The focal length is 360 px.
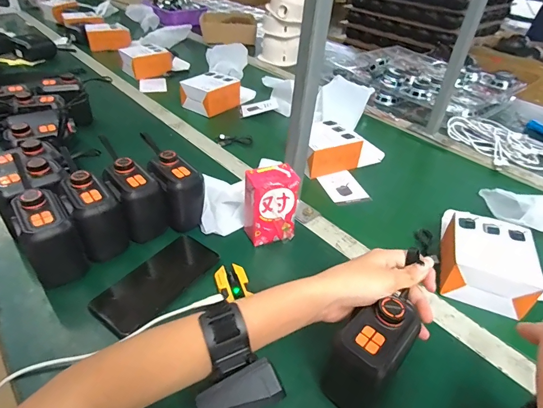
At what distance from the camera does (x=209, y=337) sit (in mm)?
295

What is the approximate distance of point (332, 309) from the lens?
1.088 feet

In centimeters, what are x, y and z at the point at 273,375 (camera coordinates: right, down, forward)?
(0.1, 13.9, 28.8)

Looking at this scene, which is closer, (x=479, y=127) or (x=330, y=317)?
(x=330, y=317)

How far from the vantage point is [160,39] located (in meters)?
1.24

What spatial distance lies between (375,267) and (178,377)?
19.8 cm

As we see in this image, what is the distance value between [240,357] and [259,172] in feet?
0.80

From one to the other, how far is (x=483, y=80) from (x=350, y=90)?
0.47 metres

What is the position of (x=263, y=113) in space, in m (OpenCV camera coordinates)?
(-0.020, -0.222, 0.874)

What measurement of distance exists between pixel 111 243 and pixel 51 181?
0.12 meters

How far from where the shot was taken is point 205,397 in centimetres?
28.3

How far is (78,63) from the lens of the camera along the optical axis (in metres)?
1.09

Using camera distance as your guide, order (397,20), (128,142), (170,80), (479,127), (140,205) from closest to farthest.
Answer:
(140,205) → (479,127) → (128,142) → (170,80) → (397,20)

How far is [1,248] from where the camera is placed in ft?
1.62

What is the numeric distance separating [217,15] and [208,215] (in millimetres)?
1176

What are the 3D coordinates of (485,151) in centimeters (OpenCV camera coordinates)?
(46.8, -11.5, 77.9)

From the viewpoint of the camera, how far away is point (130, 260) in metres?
0.48

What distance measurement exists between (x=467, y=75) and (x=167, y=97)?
895mm

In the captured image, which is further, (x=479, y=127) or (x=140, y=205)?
(x=479, y=127)

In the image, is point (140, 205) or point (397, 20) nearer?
point (140, 205)

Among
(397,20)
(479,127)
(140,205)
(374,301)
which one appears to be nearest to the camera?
(374,301)

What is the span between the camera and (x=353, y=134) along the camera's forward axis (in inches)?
27.02

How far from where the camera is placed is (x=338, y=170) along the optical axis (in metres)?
0.69
